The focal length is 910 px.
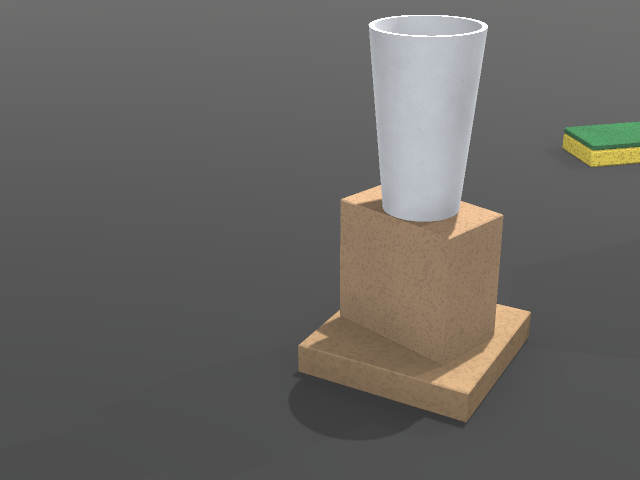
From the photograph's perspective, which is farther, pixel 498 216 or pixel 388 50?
pixel 498 216

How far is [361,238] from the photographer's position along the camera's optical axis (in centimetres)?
56.4

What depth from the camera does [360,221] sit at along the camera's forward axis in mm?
561

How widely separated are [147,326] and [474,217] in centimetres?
24.3

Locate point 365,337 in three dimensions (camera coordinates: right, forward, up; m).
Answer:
(0.029, 0.576, -0.062)

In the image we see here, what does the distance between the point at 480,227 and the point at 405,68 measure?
4.11 inches

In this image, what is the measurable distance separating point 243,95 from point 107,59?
1.049 feet

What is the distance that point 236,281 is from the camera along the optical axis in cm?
69.7

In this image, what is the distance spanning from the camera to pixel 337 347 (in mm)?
565

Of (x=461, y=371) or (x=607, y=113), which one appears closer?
(x=461, y=371)

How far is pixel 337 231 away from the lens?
2.574ft

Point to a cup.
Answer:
(425,109)

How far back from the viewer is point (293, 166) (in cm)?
94.2

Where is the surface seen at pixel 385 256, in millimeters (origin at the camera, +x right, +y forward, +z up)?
(40, 553, -10)

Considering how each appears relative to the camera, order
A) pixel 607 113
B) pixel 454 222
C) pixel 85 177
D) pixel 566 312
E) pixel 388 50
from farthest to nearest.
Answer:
pixel 607 113, pixel 85 177, pixel 566 312, pixel 454 222, pixel 388 50

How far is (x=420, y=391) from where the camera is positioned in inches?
21.02

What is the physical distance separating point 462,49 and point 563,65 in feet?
3.025

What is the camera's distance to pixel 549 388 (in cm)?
55.8
